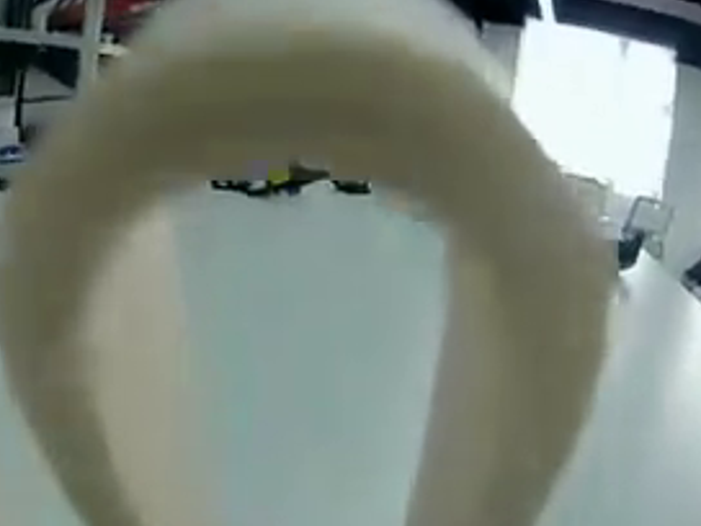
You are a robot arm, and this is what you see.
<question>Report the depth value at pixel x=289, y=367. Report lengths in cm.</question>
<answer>29.9 cm</answer>
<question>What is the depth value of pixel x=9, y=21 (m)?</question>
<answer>2.163 m</answer>
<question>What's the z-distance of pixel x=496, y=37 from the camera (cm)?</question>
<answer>524.6 cm</answer>
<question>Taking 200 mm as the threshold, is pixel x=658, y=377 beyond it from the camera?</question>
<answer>yes</answer>
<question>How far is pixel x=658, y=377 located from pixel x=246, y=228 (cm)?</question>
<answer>52.1 cm</answer>
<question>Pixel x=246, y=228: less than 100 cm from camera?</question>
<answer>yes</answer>
